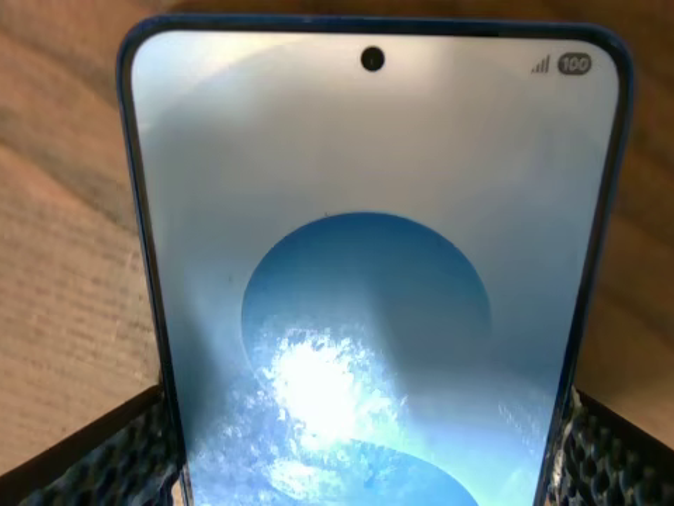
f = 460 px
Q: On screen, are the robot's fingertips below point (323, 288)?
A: yes
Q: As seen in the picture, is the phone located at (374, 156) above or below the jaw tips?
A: above
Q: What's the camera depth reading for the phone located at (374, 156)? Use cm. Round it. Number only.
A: 7
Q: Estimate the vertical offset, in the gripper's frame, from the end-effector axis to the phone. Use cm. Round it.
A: up 5
